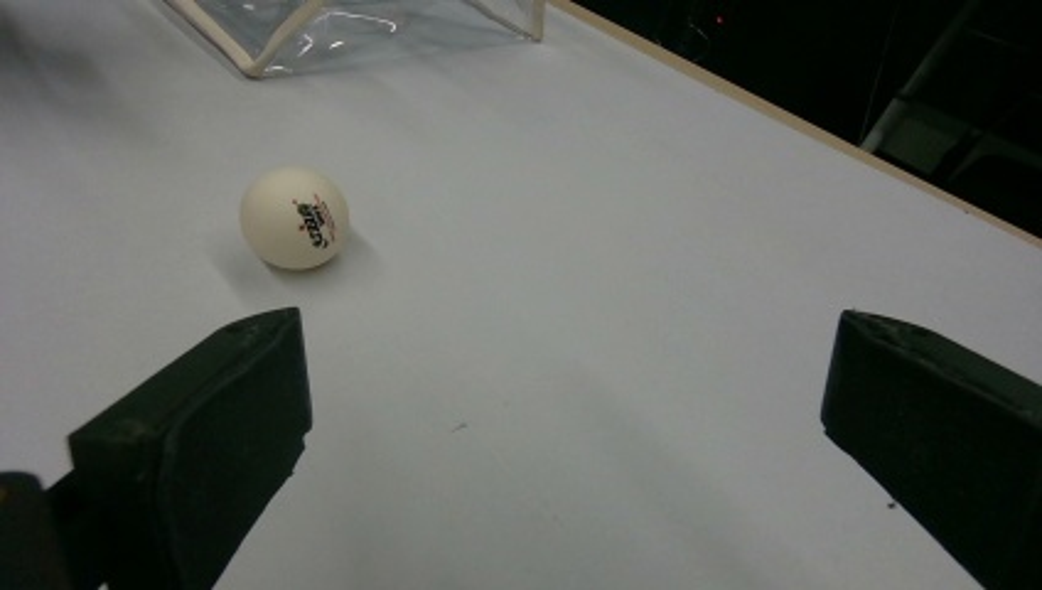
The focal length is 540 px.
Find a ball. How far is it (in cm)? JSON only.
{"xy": [296, 217], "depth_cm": 19.0}
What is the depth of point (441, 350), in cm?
19.9
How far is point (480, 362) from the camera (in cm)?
19.8
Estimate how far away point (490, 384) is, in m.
0.192
